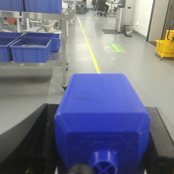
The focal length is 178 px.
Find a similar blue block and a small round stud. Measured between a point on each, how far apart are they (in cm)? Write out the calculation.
Similar blue block: pixel (100, 101), depth ~ 9.0 cm
Small round stud: pixel (103, 163), depth ~ 7.4 cm
Difference across the image ~ 2.3 cm
Depth difference = 9.0 - 7.4 = 1.6 cm
Distance = sqrt(difference across the image**2 + depth difference**2) = sqrt(2.3**2 + 1.6**2) = 2.8 cm
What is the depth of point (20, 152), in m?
0.070
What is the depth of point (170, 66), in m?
3.111
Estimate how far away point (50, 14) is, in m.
1.680
